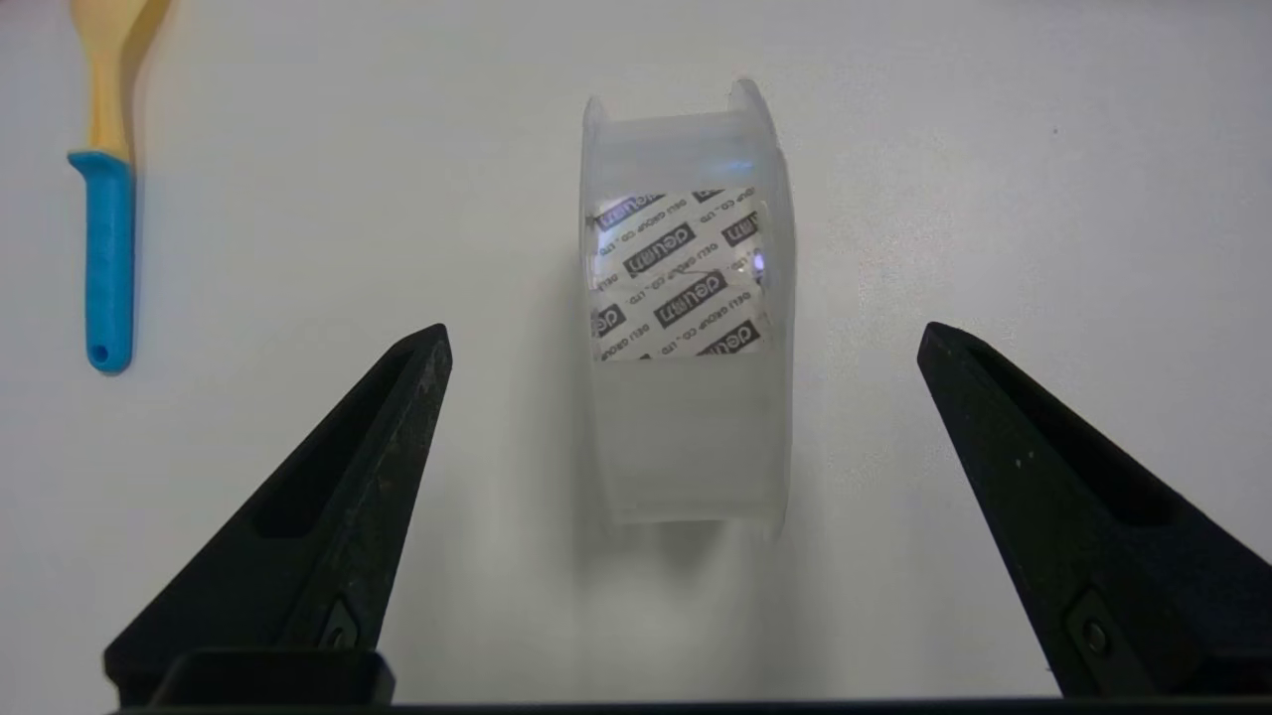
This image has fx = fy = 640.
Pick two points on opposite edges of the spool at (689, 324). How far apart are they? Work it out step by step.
Actual size: about 8.9 cm
Edges: (685, 115), (693, 520)
Size in the image = sqrt((693 - 685)^2 + (520 - 115)^2) = 405 px
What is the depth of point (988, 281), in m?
0.204
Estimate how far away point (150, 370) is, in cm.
24.4
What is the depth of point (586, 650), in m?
0.204
